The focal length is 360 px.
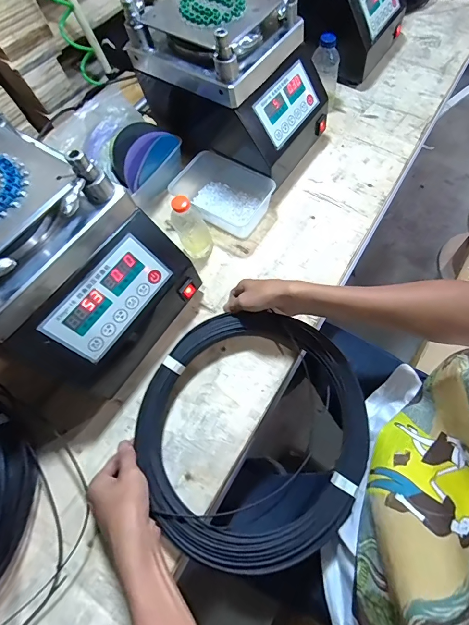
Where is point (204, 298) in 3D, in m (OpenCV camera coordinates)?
(-0.045, -0.033, 0.641)

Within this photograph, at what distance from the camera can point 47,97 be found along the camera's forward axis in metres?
0.917

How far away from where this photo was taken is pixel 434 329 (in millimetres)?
416

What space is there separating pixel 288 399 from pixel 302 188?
834mm

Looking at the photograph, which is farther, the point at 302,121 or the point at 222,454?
the point at 302,121

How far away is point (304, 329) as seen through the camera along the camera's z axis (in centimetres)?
54.8

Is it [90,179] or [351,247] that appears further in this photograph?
[351,247]

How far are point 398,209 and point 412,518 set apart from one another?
152.2 centimetres

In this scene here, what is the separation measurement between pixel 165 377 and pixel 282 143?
0.437 m

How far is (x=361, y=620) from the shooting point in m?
0.340

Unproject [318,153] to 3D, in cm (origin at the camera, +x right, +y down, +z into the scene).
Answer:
(19.0, -36.0, 72.8)

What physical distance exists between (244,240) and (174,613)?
505 mm

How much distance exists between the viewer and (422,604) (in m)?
0.243

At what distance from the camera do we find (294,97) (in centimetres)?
59.5

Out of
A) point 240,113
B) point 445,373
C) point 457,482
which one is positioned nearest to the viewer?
point 457,482

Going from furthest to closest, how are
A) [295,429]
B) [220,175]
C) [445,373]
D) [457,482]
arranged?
[295,429]
[220,175]
[445,373]
[457,482]

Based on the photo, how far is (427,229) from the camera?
58.49 inches

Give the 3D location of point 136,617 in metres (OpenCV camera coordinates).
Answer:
(-0.081, 0.266, 0.386)

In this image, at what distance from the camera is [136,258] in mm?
502

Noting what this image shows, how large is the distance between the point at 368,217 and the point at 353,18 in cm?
44.8

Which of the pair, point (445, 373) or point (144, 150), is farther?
point (144, 150)

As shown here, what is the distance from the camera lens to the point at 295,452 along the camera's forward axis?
1.252m

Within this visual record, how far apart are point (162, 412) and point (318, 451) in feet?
2.828
